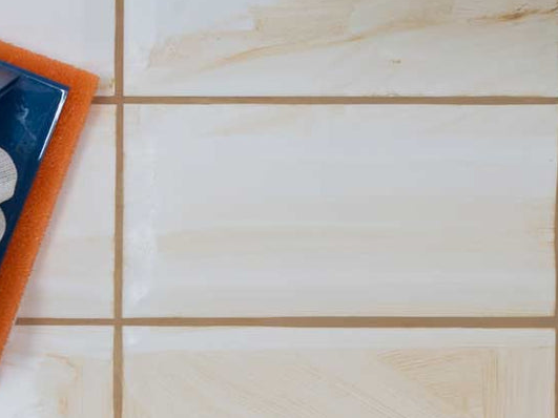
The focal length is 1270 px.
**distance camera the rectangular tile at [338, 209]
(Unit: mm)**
588

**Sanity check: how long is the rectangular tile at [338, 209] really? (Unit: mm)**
198

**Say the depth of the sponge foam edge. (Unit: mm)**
579

